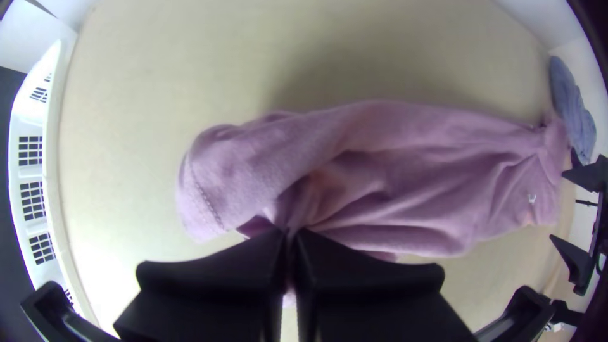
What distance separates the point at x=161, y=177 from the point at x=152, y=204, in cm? 2.8 cm
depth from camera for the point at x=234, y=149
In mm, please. 109 mm
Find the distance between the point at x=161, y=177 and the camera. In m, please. 0.167 m
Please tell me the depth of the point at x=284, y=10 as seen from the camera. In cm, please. 15.8 cm
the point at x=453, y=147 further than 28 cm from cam Nope
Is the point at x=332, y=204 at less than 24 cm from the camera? Yep
